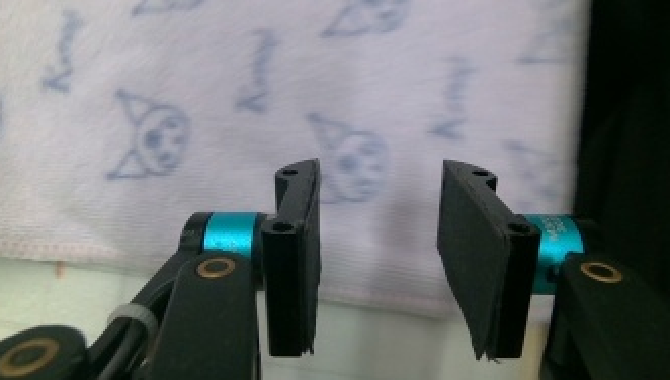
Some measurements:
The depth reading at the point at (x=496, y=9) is 13.5 centimetres.
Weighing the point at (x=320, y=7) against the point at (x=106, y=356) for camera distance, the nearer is the point at (x=106, y=356).
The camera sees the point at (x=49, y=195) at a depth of 13.6 centimetres.
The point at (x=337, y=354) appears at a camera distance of 13.4 centimetres.
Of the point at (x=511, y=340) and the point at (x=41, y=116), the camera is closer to the point at (x=511, y=340).
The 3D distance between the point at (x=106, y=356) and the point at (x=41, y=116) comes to 10.7 centimetres.
